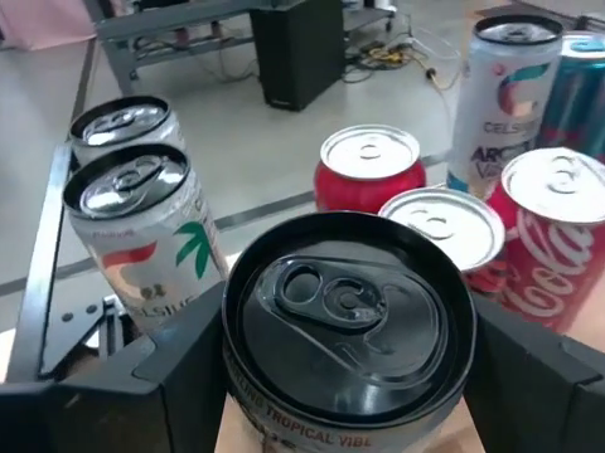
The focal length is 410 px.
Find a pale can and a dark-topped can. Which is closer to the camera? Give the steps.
Pale can: at (514, 50), depth ≈ 24.2 cm
Dark-topped can: at (132, 120), depth ≈ 21.6 cm
Depths: 21.6 < 24.2
Closer: dark-topped can
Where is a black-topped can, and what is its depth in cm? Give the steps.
Position in the image: (348, 315)
Edges: (226, 332), (474, 332)
Span in pixels = 474 - 226 = 248 px
True span ≈ 5.3 cm
Distance = focal length × true span / span in pixels = 410 × 5.3 / 248 = 8.8 cm
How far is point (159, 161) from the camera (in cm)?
18.1
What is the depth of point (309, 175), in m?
1.915
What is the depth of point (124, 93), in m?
2.595
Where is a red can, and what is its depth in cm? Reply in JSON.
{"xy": [558, 199], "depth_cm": 18.2}
